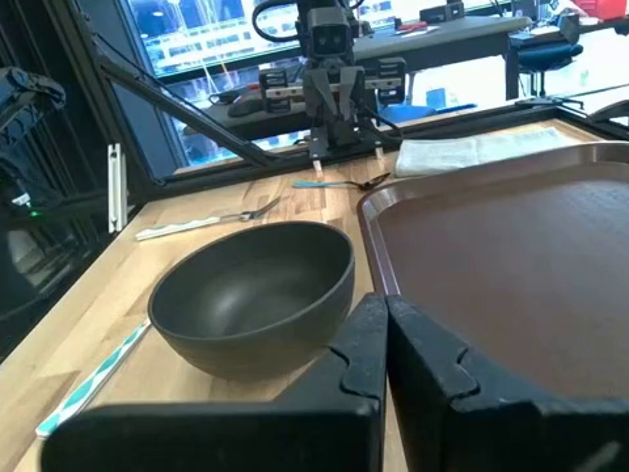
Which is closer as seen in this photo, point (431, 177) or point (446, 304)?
point (446, 304)

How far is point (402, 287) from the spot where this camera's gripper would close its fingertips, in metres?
0.27

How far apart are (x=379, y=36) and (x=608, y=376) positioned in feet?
3.47

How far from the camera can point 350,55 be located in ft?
1.75

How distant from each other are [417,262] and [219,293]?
0.18 meters

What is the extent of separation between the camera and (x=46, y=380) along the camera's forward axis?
38.7 cm

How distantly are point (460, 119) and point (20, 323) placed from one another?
2.371 ft

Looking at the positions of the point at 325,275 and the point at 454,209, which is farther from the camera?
the point at 454,209

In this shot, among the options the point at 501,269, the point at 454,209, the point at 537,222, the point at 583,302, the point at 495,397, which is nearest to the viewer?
the point at 495,397

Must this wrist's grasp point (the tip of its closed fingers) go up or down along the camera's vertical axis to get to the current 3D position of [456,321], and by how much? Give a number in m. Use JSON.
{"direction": "down", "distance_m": 0.047}

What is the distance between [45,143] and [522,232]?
0.85 m

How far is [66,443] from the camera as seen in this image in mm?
38

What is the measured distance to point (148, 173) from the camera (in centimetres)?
76.9

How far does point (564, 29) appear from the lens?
7.007 ft

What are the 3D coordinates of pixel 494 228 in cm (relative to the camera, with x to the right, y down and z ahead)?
(18.6, -0.8, 42.3)

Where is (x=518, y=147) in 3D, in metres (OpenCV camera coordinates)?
(0.301, -0.131, 0.604)

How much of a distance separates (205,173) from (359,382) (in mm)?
785

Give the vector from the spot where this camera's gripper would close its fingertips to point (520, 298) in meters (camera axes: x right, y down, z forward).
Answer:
(0.144, 0.030, 0.216)

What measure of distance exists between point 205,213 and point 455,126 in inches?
17.98

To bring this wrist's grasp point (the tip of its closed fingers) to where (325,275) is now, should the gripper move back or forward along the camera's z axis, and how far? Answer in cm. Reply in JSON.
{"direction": "forward", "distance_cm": 24.0}

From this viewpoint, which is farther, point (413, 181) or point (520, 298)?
point (413, 181)

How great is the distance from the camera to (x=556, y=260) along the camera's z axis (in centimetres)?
35.4

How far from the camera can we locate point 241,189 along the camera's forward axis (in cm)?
73.1

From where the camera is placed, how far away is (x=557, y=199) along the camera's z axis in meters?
0.44

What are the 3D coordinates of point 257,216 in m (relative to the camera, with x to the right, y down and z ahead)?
(-0.077, -0.027, 0.606)

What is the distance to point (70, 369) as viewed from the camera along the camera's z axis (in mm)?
394

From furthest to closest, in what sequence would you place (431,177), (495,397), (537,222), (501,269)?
(431,177) > (537,222) > (501,269) > (495,397)
